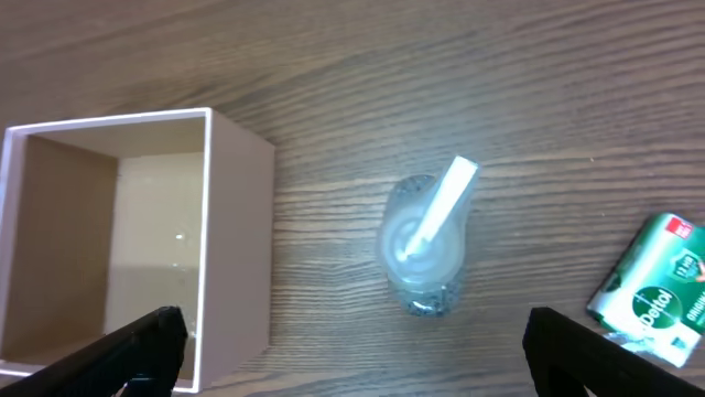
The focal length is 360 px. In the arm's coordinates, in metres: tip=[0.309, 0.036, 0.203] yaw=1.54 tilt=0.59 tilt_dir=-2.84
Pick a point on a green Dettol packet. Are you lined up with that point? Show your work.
Green Dettol packet: at (650, 292)
Where the gripper would land: (403, 270)
Gap right in the picture ~ 0.165 m
Gap up in the picture ~ -0.009 m
Picture right, in the arm's axes = (cos(yaw), sin(yaw)) = (cos(1.54), sin(1.54)) = (0.031, 1.000)
Picture up, in the arm's axes = (-sin(yaw), cos(yaw)) = (-1.000, 0.031)
Move = gap right * picture right + gap up * picture up = 0.165 * (0.031, 1.000) + (-0.009) * (-1.000, 0.031) = (0.014, 0.165) m
Target = tip + move = (0.309, 0.036) + (0.014, 0.165) = (0.323, 0.201) m
Length of the move = sqrt(0.014**2 + 0.165**2) = 0.166 m
Lined up (within 0.02 m)? 0.166 >= 0.02, so no
